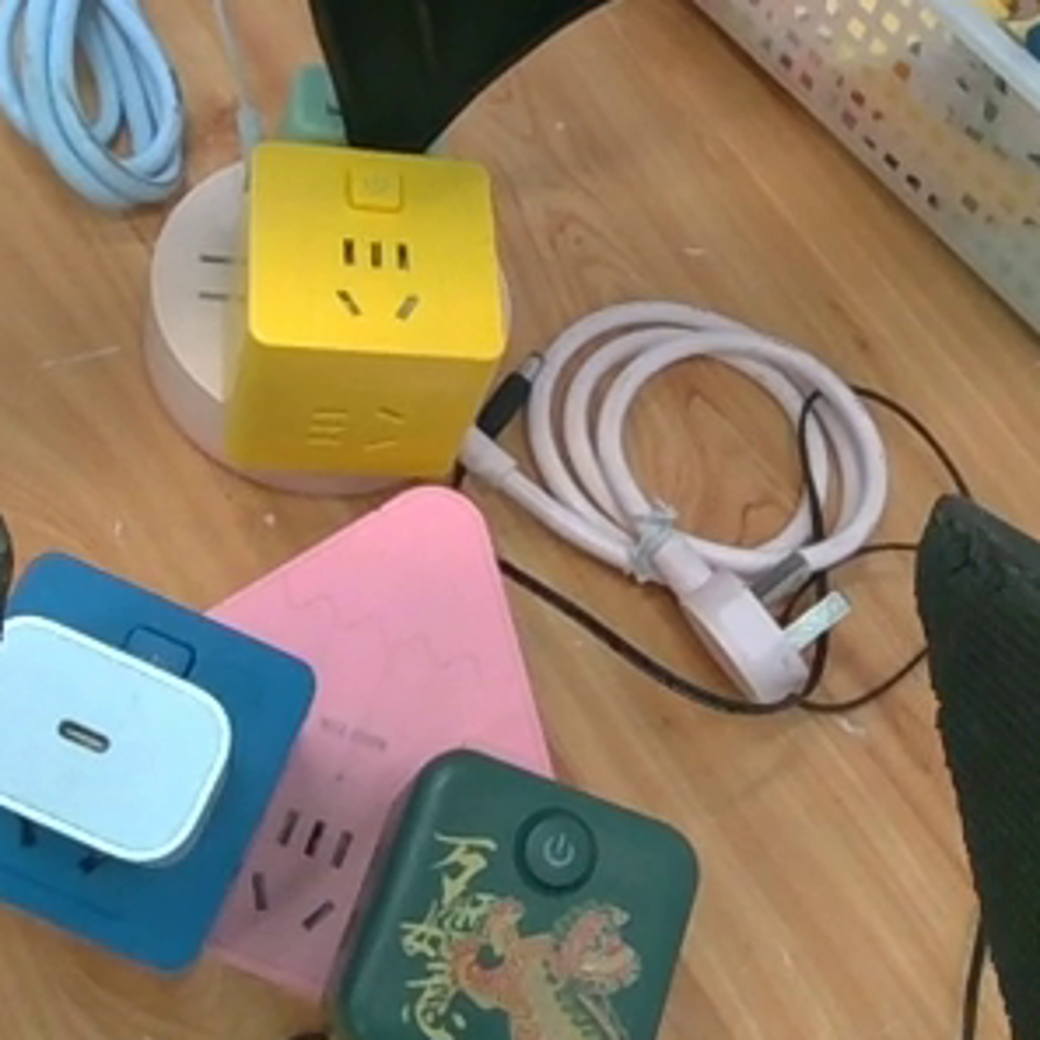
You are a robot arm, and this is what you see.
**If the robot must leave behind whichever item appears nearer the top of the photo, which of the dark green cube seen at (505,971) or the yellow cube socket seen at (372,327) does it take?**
the dark green cube

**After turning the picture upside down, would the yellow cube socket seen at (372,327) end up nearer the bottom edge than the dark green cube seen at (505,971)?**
yes

